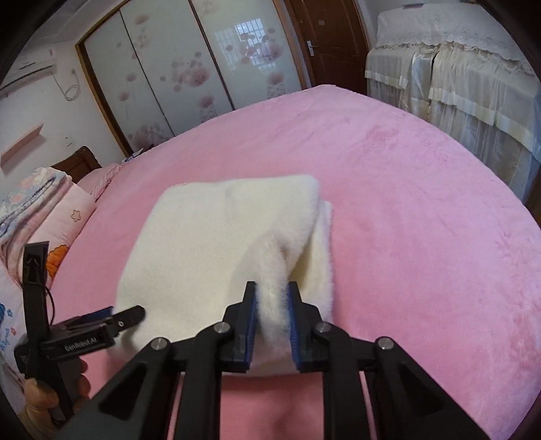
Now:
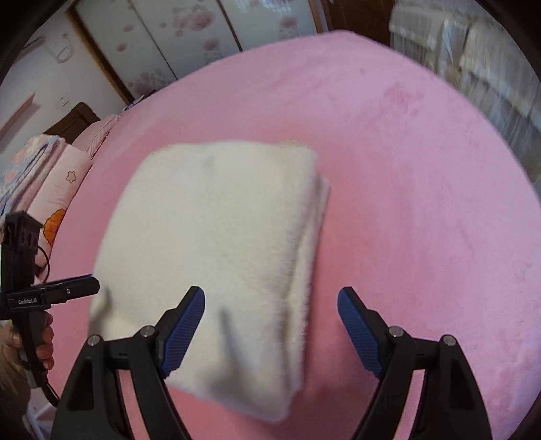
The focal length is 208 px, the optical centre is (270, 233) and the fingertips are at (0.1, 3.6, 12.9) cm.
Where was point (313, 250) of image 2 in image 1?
[328, 252]
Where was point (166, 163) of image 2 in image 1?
[183, 197]
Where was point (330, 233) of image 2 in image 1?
[339, 239]
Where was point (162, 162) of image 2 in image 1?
[179, 196]
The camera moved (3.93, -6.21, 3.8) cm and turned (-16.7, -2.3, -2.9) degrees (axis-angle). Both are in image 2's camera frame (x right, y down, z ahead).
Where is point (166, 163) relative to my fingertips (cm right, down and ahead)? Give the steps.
In image 1: (183, 197)
Lens distortion: too large to triangulate
Depth ≈ 27.0 cm
Right of the camera ≈ -15.7 cm
Down from the camera ≈ -10.4 cm
Offset = (right, down, depth) − fingertips = (-15.7, -10.4, 27.0) − (0.1, 3.6, 12.9) = (-15.8, -14.0, 14.1) cm
Between the fingers? no
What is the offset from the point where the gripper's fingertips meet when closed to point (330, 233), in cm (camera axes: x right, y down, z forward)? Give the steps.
In image 1: (339, 239)
Lens distortion: small
Without the rotation = (339, 239) rotated by (16.7, 2.3, 2.9) degrees = (352, 181)
Parallax in y = 181 − 233 = -52 px
Pixels from centre = 181 − 233 = -52 px
Depth = (focal length × move down − pixels from centre × move ahead) / parallax = (208 × (-6.21) − (-52) × 3.8) / (-52) = (-1291.68 − (-197.6)) / (-52) = -1094.08 / (-52) = 21.0 cm
Right of the camera = (x − centre x) × depth / focal length = (330 − 270) × 21.0 / 208 = 6.1 cm
Down from the camera = (y − centre y) × depth / focal length = (233 − 233) × 21.0 / 208 = 0.0 cm
Offset = (right, down, depth) − fingertips = (6.1, 0.0, 21.0) − (0.1, 3.6, 12.9) = (6.0, -3.6, 8.1) cm
Between the fingers? no
